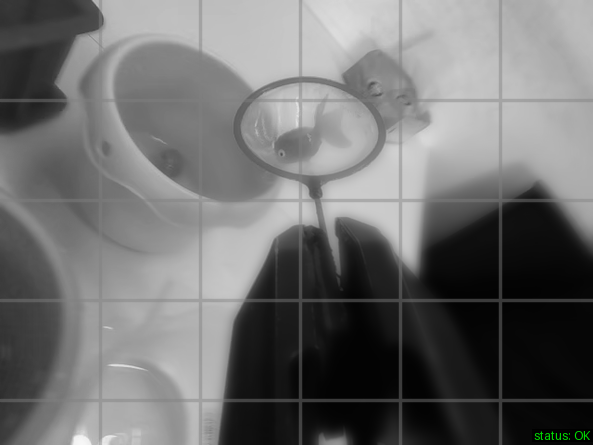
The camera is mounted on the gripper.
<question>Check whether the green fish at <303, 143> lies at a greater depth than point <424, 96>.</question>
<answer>Nope</answer>
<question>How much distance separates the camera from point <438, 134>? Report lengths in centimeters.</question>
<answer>Roughly 70.7 cm from the viewpoint.</answer>
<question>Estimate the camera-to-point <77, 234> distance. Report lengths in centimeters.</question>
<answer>Depth: 21.7 cm.</answer>
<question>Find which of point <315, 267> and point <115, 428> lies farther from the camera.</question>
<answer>Point <115, 428> lies farther out.</answer>
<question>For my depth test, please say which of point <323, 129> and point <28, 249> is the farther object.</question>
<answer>I'd go with point <323, 129>.</answer>
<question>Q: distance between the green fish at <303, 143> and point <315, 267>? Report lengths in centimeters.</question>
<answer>11.0 cm</answer>
